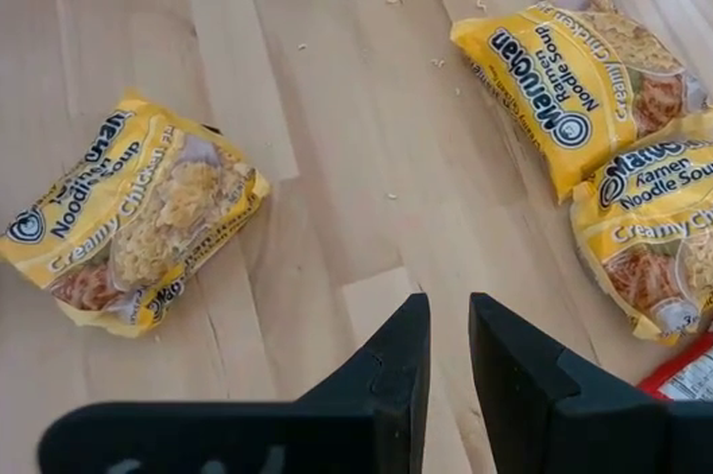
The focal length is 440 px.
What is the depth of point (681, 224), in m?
0.244
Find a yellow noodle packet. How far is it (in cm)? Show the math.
Pixel: (111, 243)
Edges: (56, 301), (205, 127)
Size in the image = √((205 − 56)² + (301 − 127)²) = 229 px
Physical size ≈ 12.1 cm
Depth = focal length × physical size ÷ size in the image = 440 × 12.1 ÷ 229 = 23.2 cm
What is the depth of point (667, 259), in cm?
23.6
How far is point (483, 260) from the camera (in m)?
0.275
